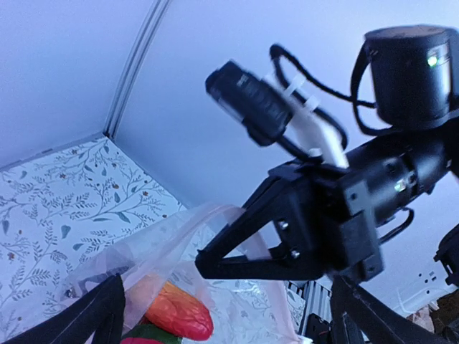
[request] Camera view: the bag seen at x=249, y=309 left or right of the gripper?
[reply] right
[request] In the picture from the camera on the wrist, what's the up/down difference between the bag and the gripper's direction line, in inches?
[reply] down: 14.7
[request] Teleop check — nudging the hand 7 inches forward, would it still be short of the bag?
[reply] yes
